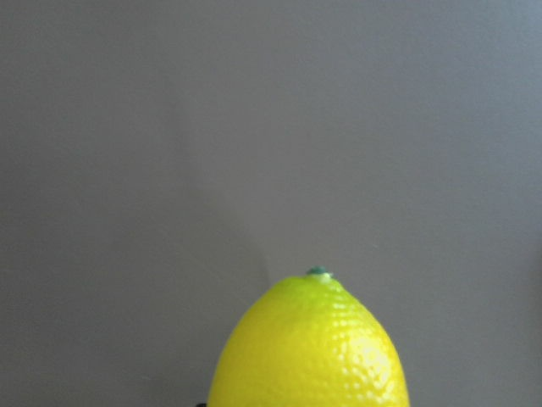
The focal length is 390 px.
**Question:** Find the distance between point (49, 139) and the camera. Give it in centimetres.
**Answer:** 15.5 centimetres from the camera.

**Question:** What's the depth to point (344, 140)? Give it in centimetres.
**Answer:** Looks like 18.6 centimetres.

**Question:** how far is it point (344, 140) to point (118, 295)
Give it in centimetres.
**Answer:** 12.1 centimetres or so.

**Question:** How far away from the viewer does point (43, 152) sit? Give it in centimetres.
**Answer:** The depth is 15.4 centimetres.

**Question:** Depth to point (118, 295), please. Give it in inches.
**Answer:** I'd estimate 6.4 inches.

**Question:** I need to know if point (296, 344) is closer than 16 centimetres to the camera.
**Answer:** yes

